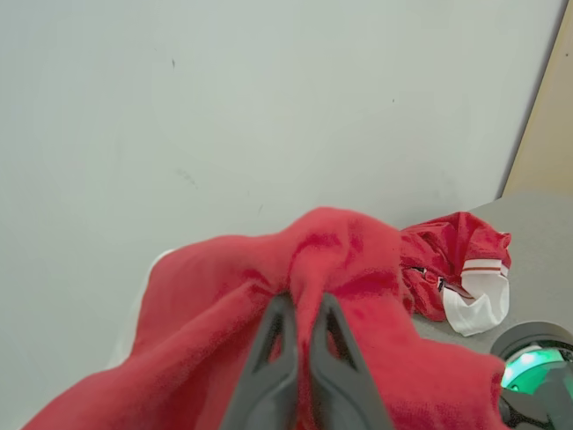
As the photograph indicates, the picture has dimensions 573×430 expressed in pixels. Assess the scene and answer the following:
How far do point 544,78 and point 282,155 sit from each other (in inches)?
45.84

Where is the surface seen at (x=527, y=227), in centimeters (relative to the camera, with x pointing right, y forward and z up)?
(47.8, 83.9, -2.5)

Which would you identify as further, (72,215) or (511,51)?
(511,51)

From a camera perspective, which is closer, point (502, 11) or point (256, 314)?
point (256, 314)

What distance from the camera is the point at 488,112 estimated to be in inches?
54.36

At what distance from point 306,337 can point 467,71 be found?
1.286 m

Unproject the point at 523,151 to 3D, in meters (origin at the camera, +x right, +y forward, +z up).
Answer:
(0.868, 1.585, 0.230)

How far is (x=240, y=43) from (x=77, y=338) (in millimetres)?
525

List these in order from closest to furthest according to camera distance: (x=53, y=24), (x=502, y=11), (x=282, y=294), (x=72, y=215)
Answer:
(x=282, y=294)
(x=53, y=24)
(x=72, y=215)
(x=502, y=11)

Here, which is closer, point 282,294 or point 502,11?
point 282,294

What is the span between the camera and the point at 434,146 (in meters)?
1.223

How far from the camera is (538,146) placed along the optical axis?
1.544 meters

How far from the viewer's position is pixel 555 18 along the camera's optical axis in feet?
4.897

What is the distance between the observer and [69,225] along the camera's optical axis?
59.6cm

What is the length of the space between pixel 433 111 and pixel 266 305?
1.156m

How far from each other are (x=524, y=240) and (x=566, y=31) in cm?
101.8

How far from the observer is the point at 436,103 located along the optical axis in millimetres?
1150

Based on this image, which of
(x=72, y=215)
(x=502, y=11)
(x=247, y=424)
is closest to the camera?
(x=247, y=424)

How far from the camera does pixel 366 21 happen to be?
2.865 feet

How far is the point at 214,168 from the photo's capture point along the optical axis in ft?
2.416

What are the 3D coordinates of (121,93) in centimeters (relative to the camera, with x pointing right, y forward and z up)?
(-21.9, 59.5, 15.9)

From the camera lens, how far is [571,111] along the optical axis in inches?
56.98
